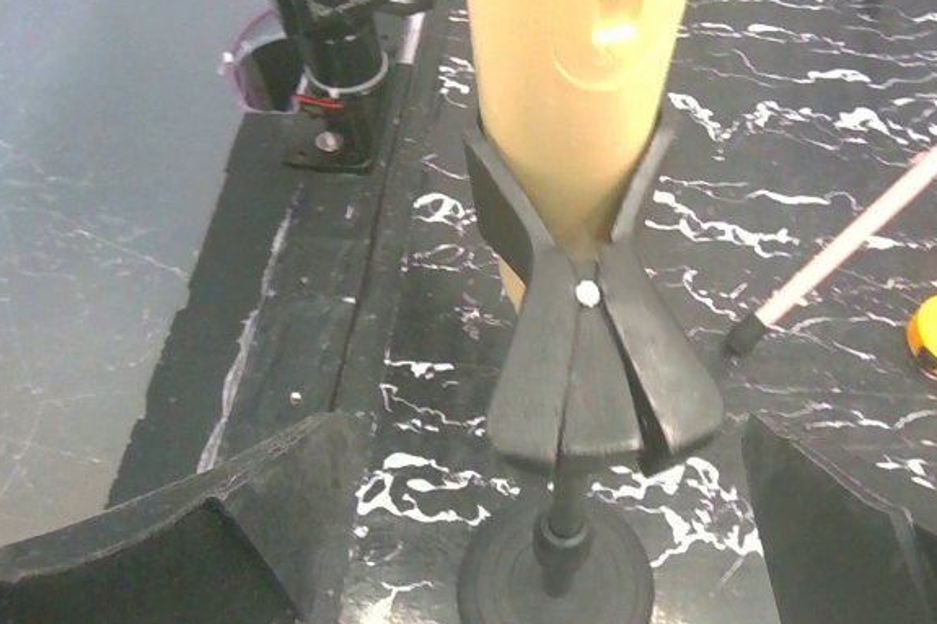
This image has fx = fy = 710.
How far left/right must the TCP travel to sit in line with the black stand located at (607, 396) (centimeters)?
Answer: right: 1.1
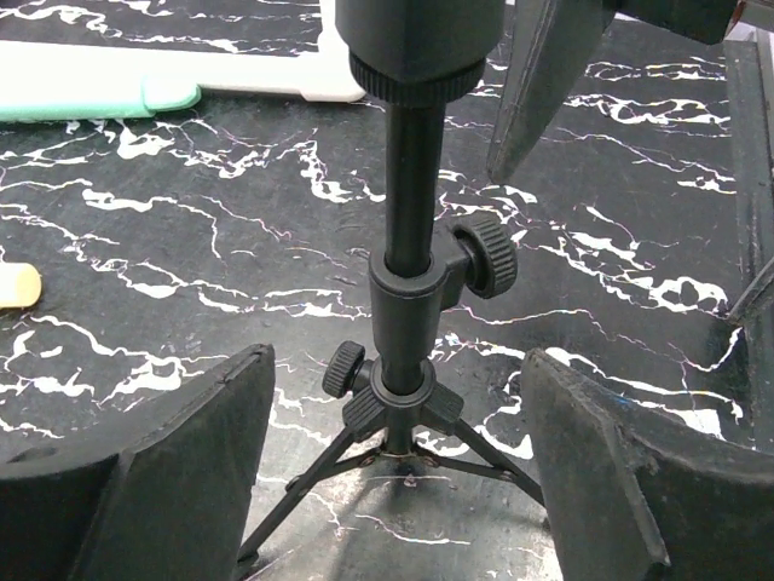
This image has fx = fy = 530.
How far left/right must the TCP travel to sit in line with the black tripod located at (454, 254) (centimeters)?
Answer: right: 1.7
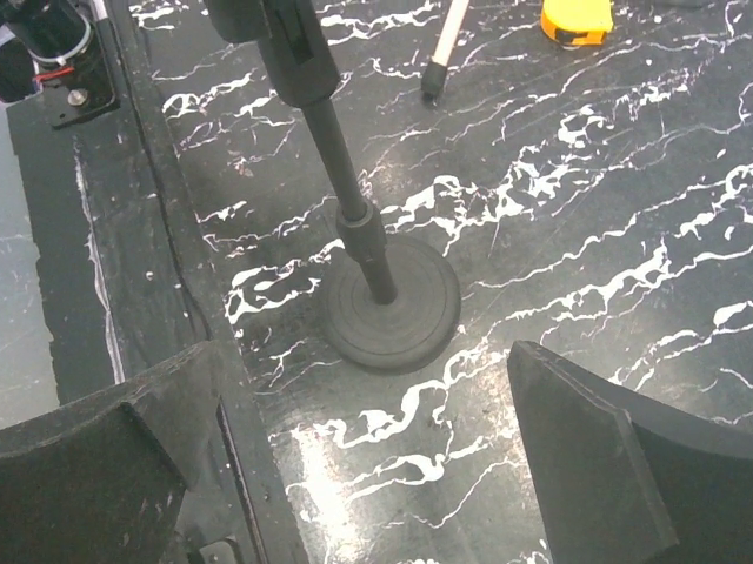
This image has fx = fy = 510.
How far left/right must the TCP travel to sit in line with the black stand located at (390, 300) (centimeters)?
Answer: right: 1.7
